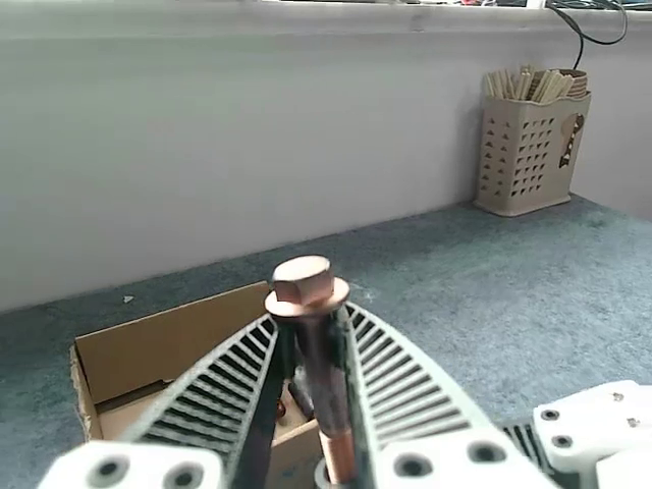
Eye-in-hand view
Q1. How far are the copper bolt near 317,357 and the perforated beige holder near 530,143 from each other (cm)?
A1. 54.2

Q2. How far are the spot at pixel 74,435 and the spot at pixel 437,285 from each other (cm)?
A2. 32.3

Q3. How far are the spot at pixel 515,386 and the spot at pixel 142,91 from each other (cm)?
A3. 39.4

